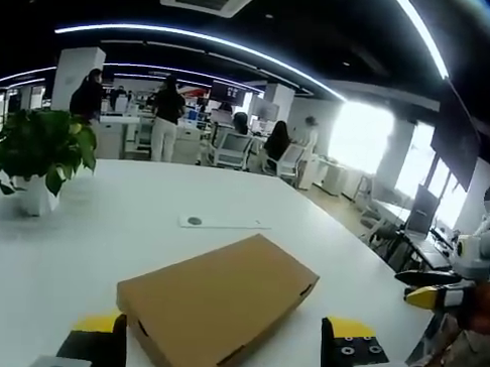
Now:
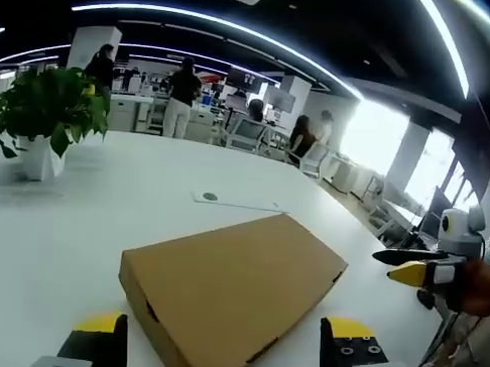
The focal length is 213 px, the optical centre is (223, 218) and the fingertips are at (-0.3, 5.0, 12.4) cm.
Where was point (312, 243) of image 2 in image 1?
[285, 261]
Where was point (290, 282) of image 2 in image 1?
[260, 298]
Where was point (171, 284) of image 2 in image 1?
[159, 307]
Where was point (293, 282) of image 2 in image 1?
[263, 298]
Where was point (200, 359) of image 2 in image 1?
[182, 363]
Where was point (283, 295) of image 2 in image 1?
[253, 310]
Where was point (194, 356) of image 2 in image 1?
[177, 362]
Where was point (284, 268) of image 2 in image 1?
[256, 286]
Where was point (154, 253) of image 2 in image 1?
[146, 282]
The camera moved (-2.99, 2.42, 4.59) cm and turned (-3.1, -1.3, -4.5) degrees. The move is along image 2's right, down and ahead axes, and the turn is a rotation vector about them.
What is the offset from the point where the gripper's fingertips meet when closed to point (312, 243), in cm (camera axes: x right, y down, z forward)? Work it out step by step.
In image 1: (285, 261)
Lens distortion: too large to triangulate
Depth by eye ≈ 32.7 cm
Right of the camera ≈ 14.4 cm
Down from the camera ≈ 4.1 cm
Offset = (right, down, depth) - fingertips = (14.4, 4.1, 32.7) - (-0.3, 5.0, 12.4) = (14.7, -0.9, 20.3) cm
Is that point where the fingertips would close? no
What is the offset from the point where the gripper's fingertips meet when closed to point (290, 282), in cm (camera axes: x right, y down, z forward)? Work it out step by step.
In image 1: (260, 298)
Lens distortion: too large to triangulate
Depth by eye ≈ 23.7 cm
Right of the camera ≈ 8.0 cm
Down from the camera ≈ 7.6 cm
Offset = (right, down, depth) - fingertips = (8.0, 7.6, 23.7) - (-0.3, 5.0, 12.4) = (8.3, 2.6, 11.3) cm
Is that point where the fingertips would close? no
